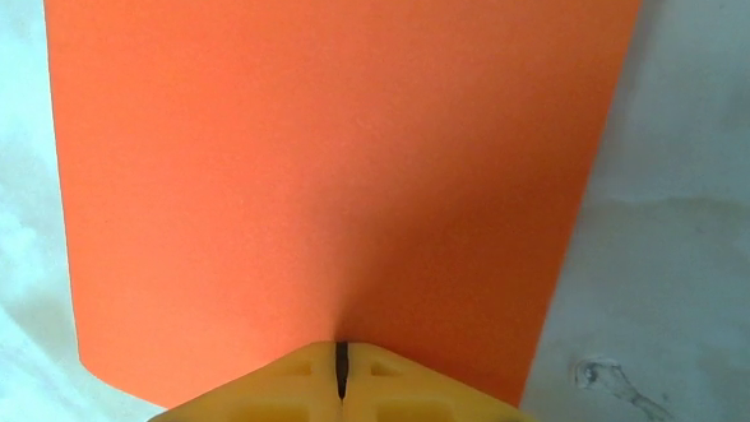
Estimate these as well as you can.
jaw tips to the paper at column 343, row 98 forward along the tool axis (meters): 0.007
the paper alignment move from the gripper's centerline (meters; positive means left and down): [0.000, -0.050]
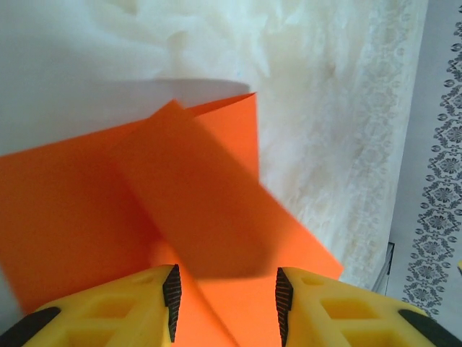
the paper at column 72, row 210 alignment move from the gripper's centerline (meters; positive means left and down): [0.040, -0.032]
